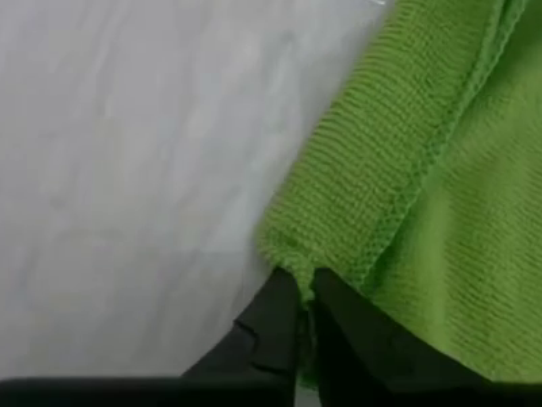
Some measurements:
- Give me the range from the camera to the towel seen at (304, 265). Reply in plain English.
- 10.8 centimeters.
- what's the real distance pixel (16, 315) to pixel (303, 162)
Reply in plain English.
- 7.9 centimeters
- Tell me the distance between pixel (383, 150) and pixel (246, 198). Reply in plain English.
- Around 3.9 centimeters.
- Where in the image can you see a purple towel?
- The camera can't see the purple towel from here.
